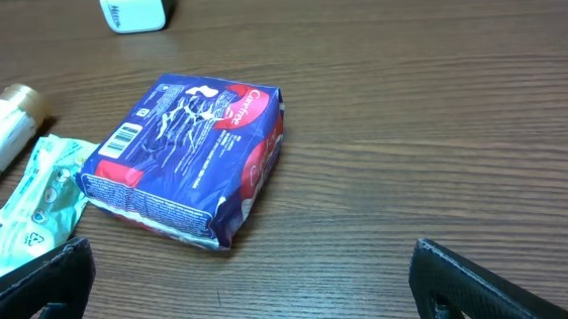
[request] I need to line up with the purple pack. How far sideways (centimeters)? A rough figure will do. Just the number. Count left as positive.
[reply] +5
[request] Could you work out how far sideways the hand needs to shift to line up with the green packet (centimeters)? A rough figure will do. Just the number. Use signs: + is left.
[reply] +16
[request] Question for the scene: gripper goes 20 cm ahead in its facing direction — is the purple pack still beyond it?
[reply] no
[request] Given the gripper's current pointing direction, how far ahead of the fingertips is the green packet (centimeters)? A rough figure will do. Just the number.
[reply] 11
